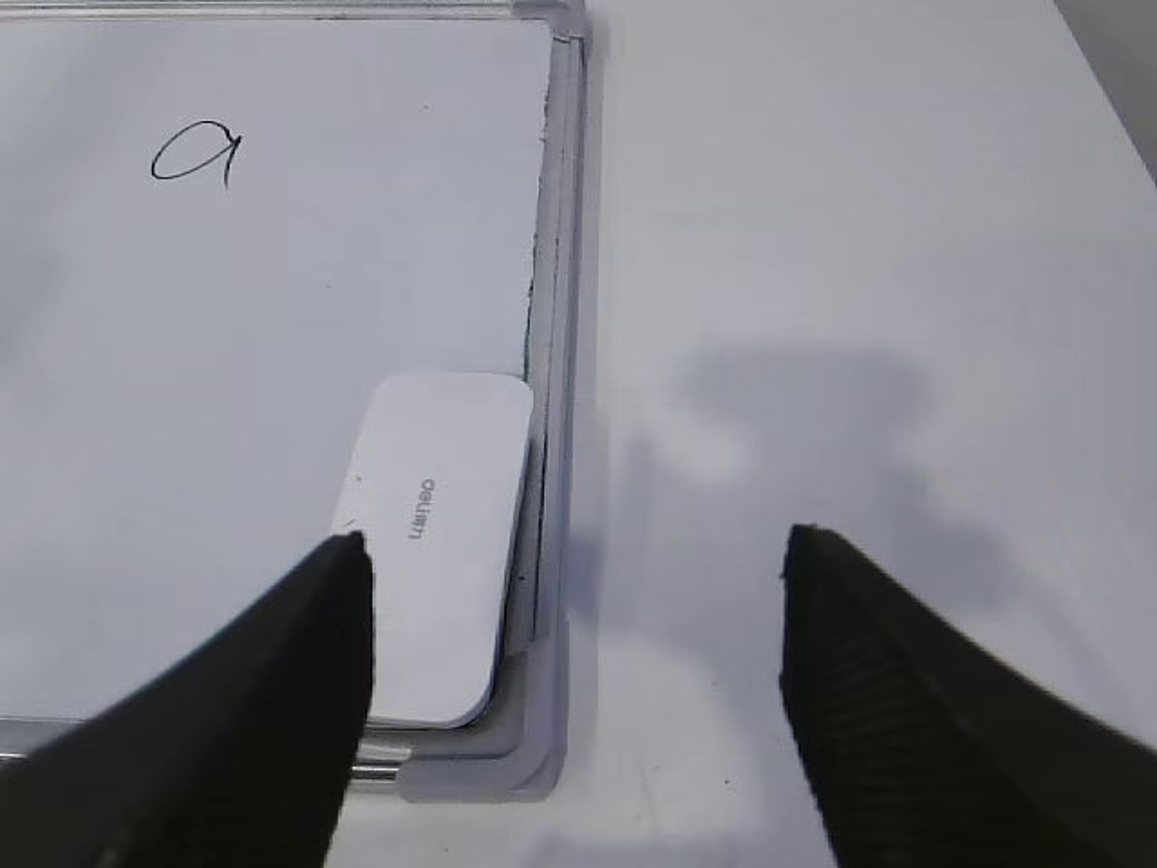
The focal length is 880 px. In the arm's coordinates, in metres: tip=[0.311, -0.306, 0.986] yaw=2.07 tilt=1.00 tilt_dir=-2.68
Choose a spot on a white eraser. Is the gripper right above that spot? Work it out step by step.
White eraser: pixel (436, 545)
Where the gripper would land: (529, 810)
Gap right in the image ≈ -0.034 m
Gap up in the image ≈ 0.076 m
Image right, in the arm's axes = (cos(yaw), sin(yaw)) = (cos(2.07), sin(2.07)) = (-0.479, 0.878)
Image up, in the arm's axes = (-sin(yaw), cos(yaw)) = (-0.878, -0.479)
Move = gap right × image right + gap up × image up = -0.034 × (-0.479, 0.878) + 0.076 × (-0.878, -0.479) = (-0.050, -0.066) m
Goal = tip + move = (0.311, -0.306) + (-0.050, -0.066) = (0.261, -0.372) m
Distance to move = √((-0.050)² + (-0.066)²) = 0.083 m
Lined up (within 0.02 m)? 0.083 ≥ 0.02, so no
